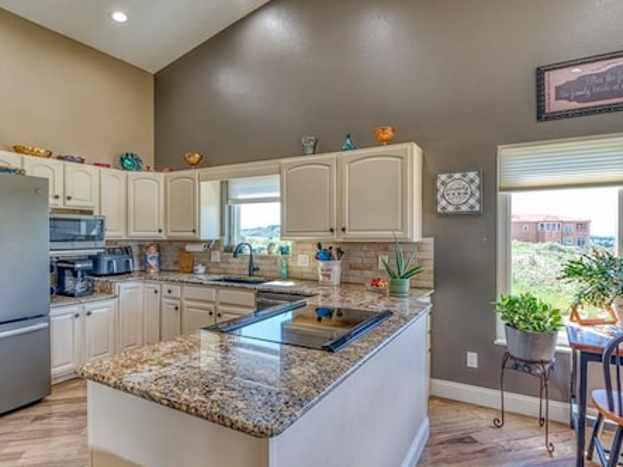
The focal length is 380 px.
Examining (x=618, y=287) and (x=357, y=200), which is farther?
(x=357, y=200)

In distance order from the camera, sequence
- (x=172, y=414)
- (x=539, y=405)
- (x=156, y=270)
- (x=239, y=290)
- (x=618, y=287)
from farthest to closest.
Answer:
(x=156, y=270)
(x=239, y=290)
(x=539, y=405)
(x=618, y=287)
(x=172, y=414)

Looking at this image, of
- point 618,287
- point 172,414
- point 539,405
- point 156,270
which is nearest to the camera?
point 172,414

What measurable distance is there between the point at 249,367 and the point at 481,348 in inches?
91.9

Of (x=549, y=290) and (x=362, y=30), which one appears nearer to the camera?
(x=549, y=290)

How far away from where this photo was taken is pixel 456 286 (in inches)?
120

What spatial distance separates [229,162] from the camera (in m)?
4.17

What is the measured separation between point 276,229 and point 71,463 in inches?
98.3

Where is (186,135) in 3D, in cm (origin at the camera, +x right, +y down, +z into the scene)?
(-149, -116, 451)

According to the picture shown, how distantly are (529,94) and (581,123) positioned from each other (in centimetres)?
40

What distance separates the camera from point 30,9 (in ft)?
11.6

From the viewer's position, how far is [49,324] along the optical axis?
3.03m

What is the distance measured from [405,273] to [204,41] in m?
3.55

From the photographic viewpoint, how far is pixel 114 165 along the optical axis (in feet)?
14.5

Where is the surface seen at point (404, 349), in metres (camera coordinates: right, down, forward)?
(0.50, 0.62, 2.02)

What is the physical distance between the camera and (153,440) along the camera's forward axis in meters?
1.14

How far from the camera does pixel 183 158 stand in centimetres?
454

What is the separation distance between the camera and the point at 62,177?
3.60 m

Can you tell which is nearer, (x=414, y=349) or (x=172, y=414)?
(x=172, y=414)

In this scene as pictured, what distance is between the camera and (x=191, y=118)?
176 inches

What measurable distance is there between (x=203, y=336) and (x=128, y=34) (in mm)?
3844

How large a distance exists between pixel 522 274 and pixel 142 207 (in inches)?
149

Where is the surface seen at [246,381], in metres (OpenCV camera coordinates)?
(-0.20, 0.46, 1.16)
